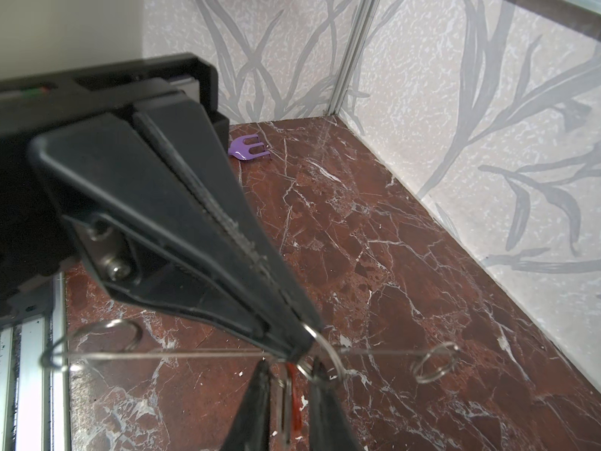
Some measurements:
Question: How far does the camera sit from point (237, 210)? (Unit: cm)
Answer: about 7.2 centimetres

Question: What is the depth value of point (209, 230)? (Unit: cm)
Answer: about 6.4 centimetres

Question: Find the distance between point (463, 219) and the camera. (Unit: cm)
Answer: about 61.1 centimetres

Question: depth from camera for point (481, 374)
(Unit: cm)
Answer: about 41.5 centimetres

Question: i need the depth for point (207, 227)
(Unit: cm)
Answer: about 6.4 centimetres

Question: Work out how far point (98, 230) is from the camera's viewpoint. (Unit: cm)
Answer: about 6.9 centimetres

